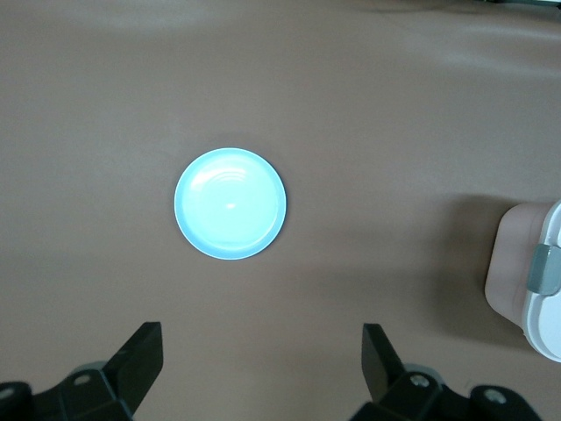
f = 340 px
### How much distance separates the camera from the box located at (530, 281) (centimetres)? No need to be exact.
45 centimeters

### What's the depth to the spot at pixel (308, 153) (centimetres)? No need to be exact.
58 centimeters

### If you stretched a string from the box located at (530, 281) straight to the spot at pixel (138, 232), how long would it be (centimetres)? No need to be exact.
60 centimeters

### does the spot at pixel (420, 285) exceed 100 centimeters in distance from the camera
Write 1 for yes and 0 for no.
0

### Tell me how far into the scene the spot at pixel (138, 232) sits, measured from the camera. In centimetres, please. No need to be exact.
58 centimeters

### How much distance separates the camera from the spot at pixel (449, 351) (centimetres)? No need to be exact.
60 centimeters

